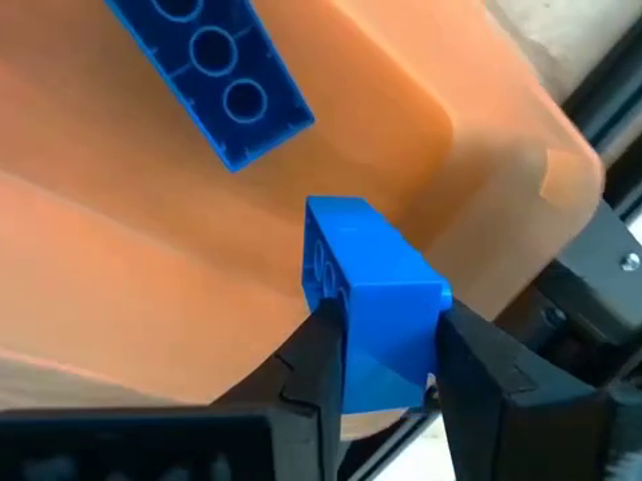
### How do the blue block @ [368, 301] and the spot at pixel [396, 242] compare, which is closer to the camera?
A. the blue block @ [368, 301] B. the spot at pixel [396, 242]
A

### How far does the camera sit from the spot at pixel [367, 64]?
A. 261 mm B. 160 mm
B

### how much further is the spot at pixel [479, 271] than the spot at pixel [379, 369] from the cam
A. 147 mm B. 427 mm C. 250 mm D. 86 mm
D

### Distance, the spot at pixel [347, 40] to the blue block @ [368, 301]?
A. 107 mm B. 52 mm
A

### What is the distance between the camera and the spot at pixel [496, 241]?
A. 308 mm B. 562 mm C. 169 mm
C

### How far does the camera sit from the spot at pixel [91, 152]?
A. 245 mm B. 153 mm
B

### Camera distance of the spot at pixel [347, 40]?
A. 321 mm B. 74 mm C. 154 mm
C

